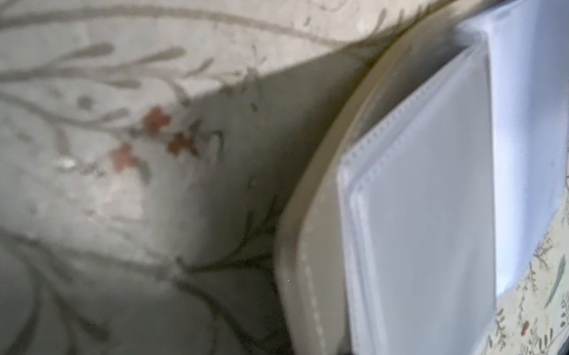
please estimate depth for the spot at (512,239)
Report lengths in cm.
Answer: It's roughly 15.7 centimeters from the lens.
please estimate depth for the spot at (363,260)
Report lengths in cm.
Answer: It's roughly 9.1 centimeters from the lens.
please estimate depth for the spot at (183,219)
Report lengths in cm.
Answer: It's roughly 7.9 centimeters from the lens.
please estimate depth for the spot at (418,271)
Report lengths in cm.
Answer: It's roughly 10.9 centimeters from the lens.
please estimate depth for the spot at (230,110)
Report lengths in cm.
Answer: It's roughly 7.9 centimeters from the lens.
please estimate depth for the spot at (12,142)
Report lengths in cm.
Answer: It's roughly 6.0 centimeters from the lens.
